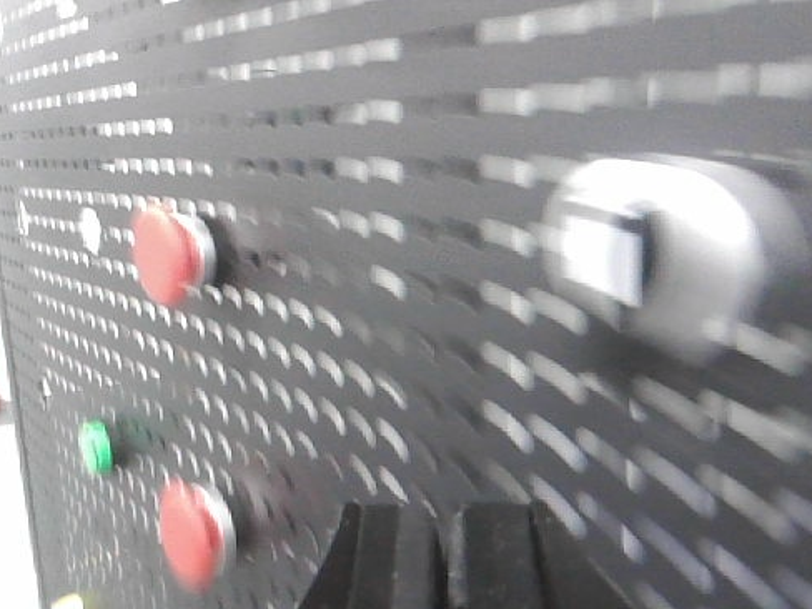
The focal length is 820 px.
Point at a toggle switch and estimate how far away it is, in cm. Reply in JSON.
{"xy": [669, 255], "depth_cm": 15.4}
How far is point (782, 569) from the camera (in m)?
0.170
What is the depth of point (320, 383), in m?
0.279
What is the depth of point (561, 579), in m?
0.088
